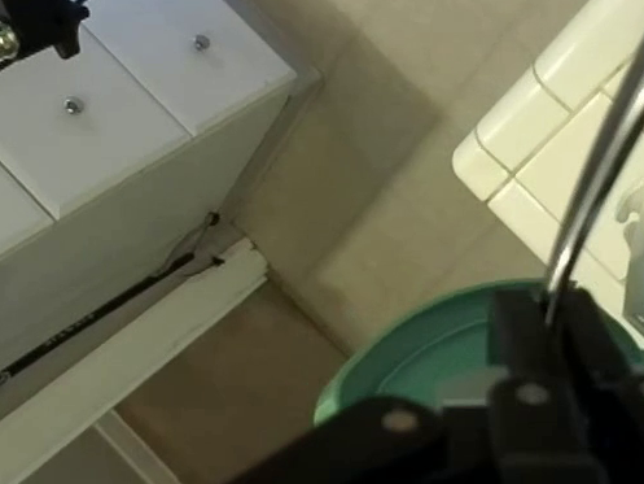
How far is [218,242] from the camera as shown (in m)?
2.371

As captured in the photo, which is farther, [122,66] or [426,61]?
[426,61]

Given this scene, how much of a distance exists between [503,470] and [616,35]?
1.682 feet

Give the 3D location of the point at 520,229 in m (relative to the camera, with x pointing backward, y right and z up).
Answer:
(-0.681, 0.144, 0.009)

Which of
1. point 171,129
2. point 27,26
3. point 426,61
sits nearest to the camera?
point 27,26

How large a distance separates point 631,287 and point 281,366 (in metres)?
2.368

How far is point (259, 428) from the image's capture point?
292.1 cm

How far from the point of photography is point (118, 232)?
175.4cm

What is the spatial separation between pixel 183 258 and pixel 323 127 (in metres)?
0.473

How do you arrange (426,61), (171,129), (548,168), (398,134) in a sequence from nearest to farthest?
(548,168)
(171,129)
(426,61)
(398,134)

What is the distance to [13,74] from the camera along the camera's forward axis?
1.584m

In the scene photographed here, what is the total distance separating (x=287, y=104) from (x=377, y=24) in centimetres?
26.9

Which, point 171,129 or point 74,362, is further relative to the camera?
point 74,362

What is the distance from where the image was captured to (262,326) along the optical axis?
265.1 centimetres

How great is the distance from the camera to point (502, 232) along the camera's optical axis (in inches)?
78.18

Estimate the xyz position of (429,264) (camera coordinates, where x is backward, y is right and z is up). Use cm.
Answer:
(-215.6, 24.7, -5.0)

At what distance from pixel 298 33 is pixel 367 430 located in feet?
6.464

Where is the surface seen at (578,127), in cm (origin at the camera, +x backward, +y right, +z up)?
(-61.2, 16.8, 7.5)

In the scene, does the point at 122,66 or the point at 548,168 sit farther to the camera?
the point at 122,66

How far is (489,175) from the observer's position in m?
0.673

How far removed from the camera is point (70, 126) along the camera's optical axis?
5.203 feet

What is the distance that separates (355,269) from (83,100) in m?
0.891

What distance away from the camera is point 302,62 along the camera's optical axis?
2036mm
